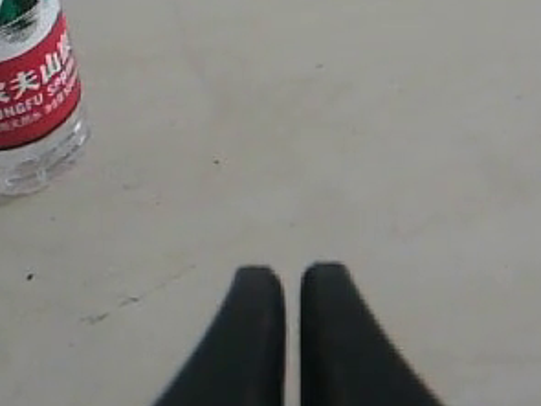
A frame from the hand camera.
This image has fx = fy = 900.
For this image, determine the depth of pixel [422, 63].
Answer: 47.6 cm
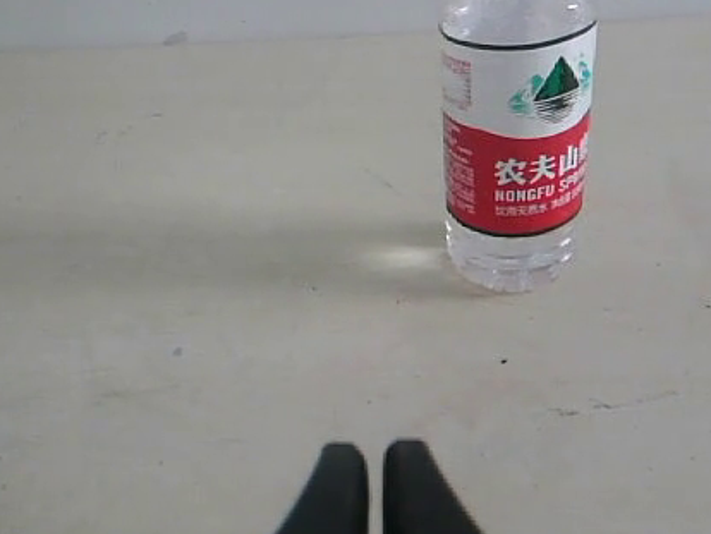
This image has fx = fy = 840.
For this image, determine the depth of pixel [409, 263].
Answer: 42.7 cm
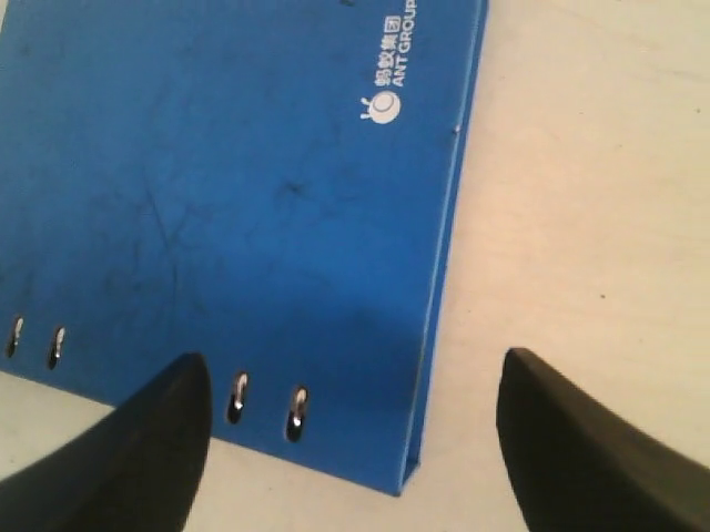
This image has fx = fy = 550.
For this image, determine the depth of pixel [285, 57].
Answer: 17.5 cm
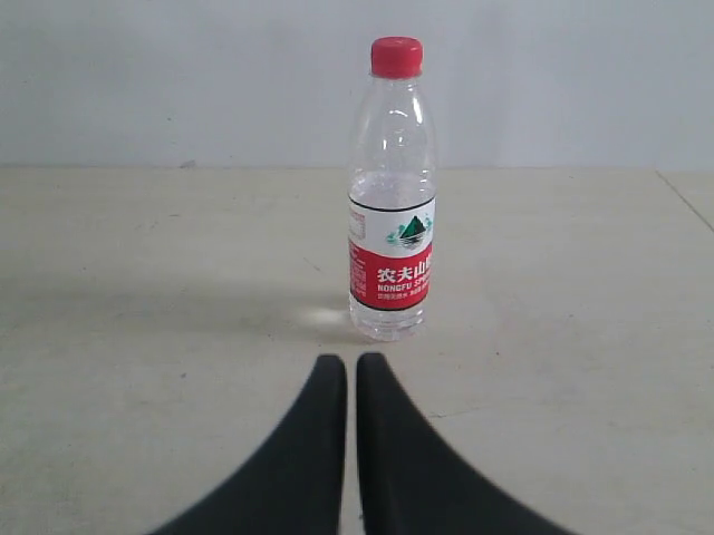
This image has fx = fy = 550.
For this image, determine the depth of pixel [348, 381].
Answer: 10.0 cm
